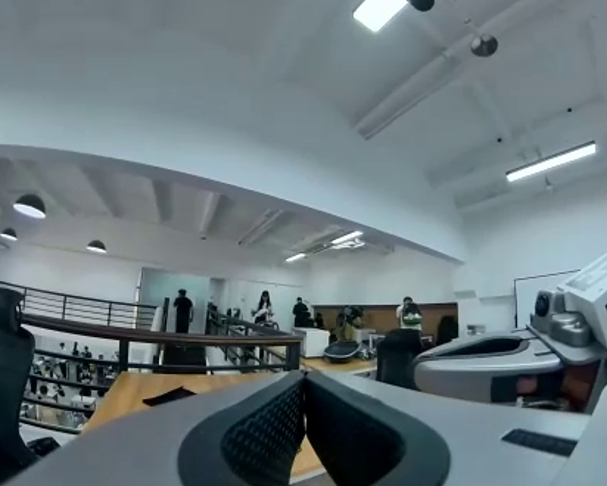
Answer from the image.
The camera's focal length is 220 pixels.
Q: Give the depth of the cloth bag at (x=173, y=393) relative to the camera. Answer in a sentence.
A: It's about 83 cm away.
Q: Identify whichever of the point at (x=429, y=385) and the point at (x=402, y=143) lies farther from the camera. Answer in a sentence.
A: The point at (x=402, y=143) is deeper.
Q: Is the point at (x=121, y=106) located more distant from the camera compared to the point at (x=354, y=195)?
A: Nope.
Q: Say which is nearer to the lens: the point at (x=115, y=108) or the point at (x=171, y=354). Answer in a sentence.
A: The point at (x=115, y=108) is in front.
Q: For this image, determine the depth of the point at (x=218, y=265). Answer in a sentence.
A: Its depth is about 622 cm.
